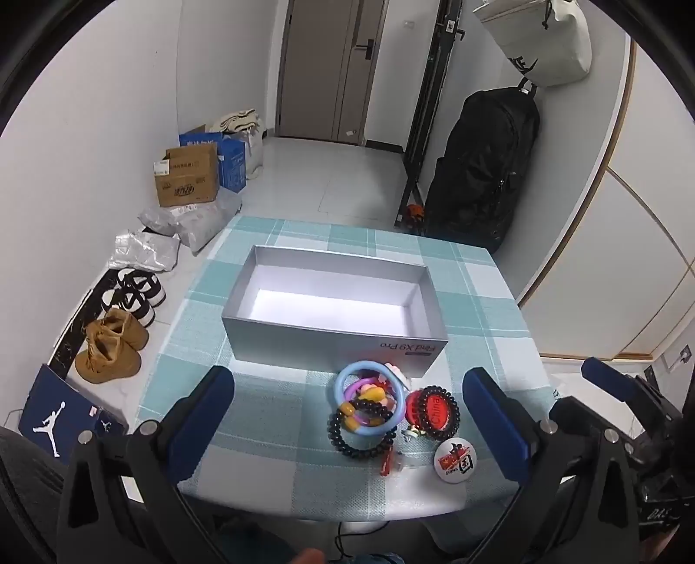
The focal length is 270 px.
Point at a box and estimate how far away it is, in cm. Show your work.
Location: (309, 310)
Edge pixels: (329, 371), (344, 254)
Apparent size = √((344 - 329)² + (371 - 254)²) = 118 px
Real size ≈ 11.5 cm
Depth = focal length × real size / apparent size = 270 × 11.5 / 118 = 26.3 cm
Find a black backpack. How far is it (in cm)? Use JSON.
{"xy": [474, 192], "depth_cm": 49.6}
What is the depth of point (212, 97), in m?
1.090
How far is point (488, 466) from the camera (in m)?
0.181
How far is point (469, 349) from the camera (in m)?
0.277
